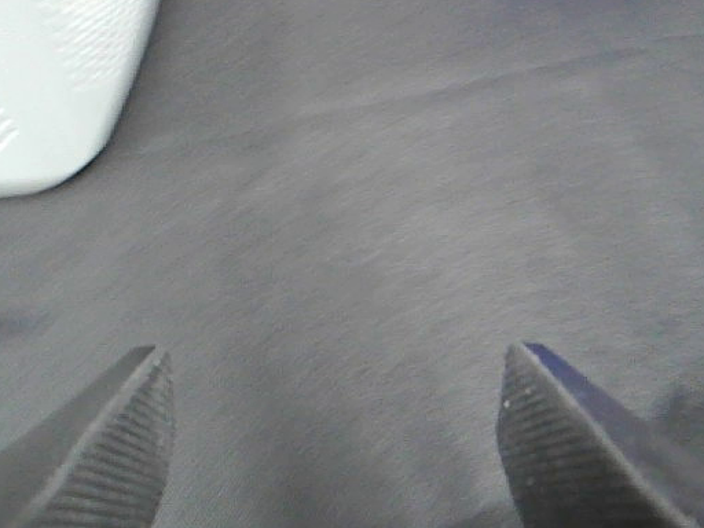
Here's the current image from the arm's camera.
From where the picture was taken, the basket at pixel (24, 52) is about 32.3 centimetres away.
In this image, the depth of the point at (530, 325) is roughly 38.6 centimetres.
The range from the camera to the point at (168, 44) is 47.3 centimetres.
Depth-wise, the point at (259, 146) exceeds the point at (283, 508) by 9.8 centimetres.
As the crow flies, the basket at pixel (24, 52) to the point at (168, 44) is 16.2 centimetres.
In camera coordinates, the point at (29, 117) has a depth of 35.3 centimetres.
The photo places the point at (392, 63) at a depth of 47.2 centimetres.
